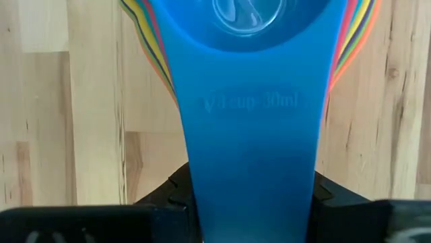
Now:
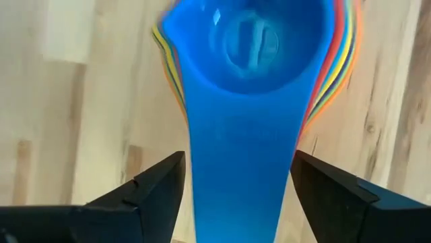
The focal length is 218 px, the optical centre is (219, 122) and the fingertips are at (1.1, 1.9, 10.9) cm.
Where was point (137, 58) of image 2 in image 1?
[118, 36]
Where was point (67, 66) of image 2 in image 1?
[49, 57]
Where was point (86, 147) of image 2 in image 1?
[82, 141]
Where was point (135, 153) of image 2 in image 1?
[132, 140]
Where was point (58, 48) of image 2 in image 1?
[37, 41]
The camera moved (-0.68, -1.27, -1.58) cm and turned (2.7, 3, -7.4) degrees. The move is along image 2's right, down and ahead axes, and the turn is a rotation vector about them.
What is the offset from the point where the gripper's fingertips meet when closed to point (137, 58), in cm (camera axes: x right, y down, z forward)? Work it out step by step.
Match in image 1: (118, 36)
Lens distortion: small
Without the rotation = (118, 36) rotated by (-2.7, -3, 7.4) degrees = (117, 33)
Shift in y = 33 − 58 = -25 px
Pixels from centre = 33 − 122 = -89 px
Depth = (focal length × move down − pixels from centre × move ahead) ÷ shift = (218 × (-1.27) − (-89) × (-1.58)) ÷ (-25) = (-276.86 − 140.62) ÷ (-25) = -417.48 ÷ (-25) = 16.7 cm
Right of the camera = (x − centre x) × depth ÷ focal length = (137 − 219) × 16.7 ÷ 218 = -6.3 cm
Down from the camera = (y − centre y) × depth ÷ focal length = (58 − 122) × 16.7 ÷ 218 = -4.9 cm
From the fingertips = (right, down, depth) − fingertips = (-6.3, -4.9, 16.7) − (1.1, 1.9, 10.9) = (-7.4, -6.8, 5.8) cm
Between the fingers? no
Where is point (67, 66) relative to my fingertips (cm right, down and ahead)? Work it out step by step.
Match in image 1: (49, 57)
Lens distortion: small
Without the rotation = (49, 57) rotated by (-2.7, -3, 7.4) degrees = (42, 43)
Shift in x = 42 − 67 = -25 px
Pixels from centre = 42 − 219 = -177 px
Depth = (focal length × move right − pixels from centre × move ahead) ÷ shift = (218 × (-0.68) − (-177) × (-1.58)) ÷ (-25) = (-148.24 − 279.66) ÷ (-25) = -427.9 ÷ (-25) = 17.1 cm
Right of the camera ≈ -12.1 cm
Down from the camera ≈ -4.4 cm
From the fingertips = (right, down, depth) − fingertips = (-12.1, -4.4, 17.1) − (1.1, 1.9, 10.9) = (-13.2, -6.3, 6.2) cm
Between the fingers? no
